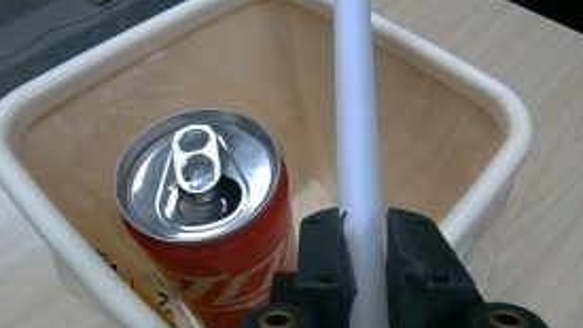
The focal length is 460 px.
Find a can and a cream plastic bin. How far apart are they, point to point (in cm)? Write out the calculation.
Can: at (202, 172), depth ≈ 15.0 cm
Cream plastic bin: at (230, 53), depth ≈ 23.0 cm
Difference across the image ≈ 6.8 cm
Depth difference = 23.0 - 15.0 = 8.0 cm
Straight-line distance = sqrt(difference across the image^2 + depth difference^2) = sqrt(6.8^2 + 8.0^2) = 10.5 cm
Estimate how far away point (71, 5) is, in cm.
151.3
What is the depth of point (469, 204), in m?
0.151
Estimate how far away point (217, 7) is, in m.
0.213
